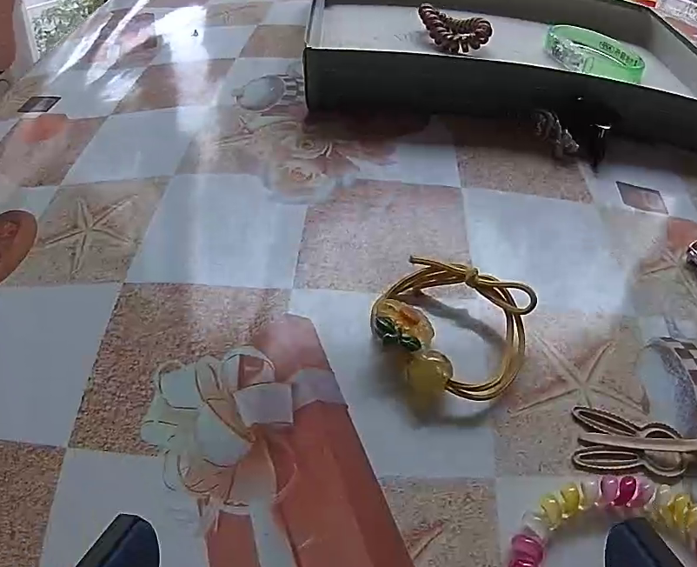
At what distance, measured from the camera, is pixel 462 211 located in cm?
21.7

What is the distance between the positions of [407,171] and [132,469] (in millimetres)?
165

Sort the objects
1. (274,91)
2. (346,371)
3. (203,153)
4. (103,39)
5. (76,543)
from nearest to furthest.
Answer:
(76,543), (346,371), (203,153), (274,91), (103,39)

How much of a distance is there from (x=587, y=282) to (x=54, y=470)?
0.20 metres

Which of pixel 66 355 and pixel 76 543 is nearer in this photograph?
pixel 76 543

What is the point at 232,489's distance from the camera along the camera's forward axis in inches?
5.31

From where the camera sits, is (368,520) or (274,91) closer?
(368,520)

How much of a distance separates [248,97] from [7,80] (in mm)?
1199

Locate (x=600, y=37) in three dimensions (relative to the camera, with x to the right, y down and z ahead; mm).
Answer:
(188, -197, 352)

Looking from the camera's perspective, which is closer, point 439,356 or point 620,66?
point 439,356

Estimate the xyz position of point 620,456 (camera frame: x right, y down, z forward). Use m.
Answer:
(0.082, 0.050, 0.141)

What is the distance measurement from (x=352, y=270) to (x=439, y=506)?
9.0 cm

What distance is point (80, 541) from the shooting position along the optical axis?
122mm

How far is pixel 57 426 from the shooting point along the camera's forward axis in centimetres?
14.6

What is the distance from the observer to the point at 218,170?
0.768 feet

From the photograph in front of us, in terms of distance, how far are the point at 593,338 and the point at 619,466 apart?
0.05 metres

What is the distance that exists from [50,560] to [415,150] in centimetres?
22.1

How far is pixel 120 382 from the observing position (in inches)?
6.21

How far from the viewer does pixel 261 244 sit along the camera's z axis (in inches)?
7.87

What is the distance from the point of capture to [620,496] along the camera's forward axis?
4.97 inches

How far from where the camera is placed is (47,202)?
22.3 centimetres

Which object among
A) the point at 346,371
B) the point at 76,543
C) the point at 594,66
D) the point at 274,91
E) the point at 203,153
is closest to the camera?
the point at 76,543

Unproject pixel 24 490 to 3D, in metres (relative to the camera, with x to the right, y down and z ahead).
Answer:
(-0.098, 0.057, 0.131)
